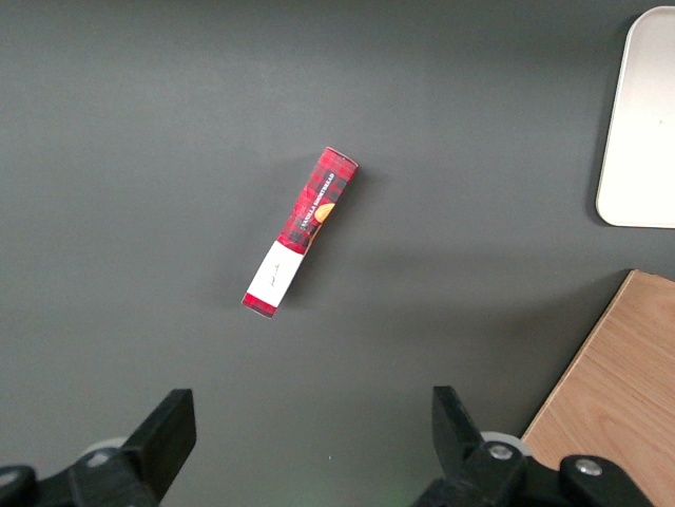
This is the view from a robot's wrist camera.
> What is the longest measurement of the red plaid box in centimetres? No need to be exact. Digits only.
22
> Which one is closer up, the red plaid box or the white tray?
red plaid box
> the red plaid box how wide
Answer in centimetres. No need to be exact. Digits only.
4
